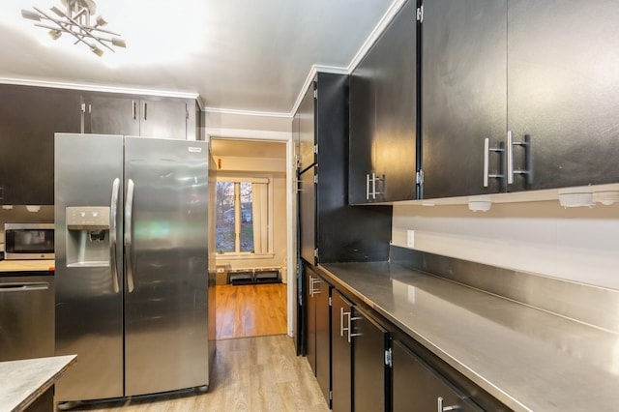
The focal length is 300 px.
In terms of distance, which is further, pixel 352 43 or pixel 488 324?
pixel 352 43

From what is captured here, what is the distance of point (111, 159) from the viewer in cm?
209

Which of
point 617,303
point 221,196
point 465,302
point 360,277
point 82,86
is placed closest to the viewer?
point 617,303

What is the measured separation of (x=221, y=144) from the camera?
434 cm

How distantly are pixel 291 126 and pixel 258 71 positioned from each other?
3.36ft

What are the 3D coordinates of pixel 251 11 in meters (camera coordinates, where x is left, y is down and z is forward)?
(0.31, -1.04, 1.60)

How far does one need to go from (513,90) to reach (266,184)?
503 centimetres

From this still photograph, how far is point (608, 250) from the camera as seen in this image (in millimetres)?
963

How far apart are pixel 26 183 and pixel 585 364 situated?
3.54 meters

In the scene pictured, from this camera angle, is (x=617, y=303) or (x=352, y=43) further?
(x=352, y=43)

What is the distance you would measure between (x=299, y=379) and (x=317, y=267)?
0.97m

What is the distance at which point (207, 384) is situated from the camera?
7.31 ft

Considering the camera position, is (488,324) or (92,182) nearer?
(488,324)

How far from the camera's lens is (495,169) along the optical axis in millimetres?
935

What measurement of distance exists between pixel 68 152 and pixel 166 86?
94 centimetres

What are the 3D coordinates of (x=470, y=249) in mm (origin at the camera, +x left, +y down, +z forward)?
(-834, 223, 1549)

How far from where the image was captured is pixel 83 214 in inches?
80.2

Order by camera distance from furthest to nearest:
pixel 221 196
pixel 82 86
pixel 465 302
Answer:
1. pixel 221 196
2. pixel 82 86
3. pixel 465 302

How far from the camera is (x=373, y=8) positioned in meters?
1.58

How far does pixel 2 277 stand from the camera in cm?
221

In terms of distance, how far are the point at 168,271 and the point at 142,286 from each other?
20cm

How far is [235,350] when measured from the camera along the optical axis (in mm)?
2918

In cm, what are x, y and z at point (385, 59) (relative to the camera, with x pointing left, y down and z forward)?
(-41, -80, 163)
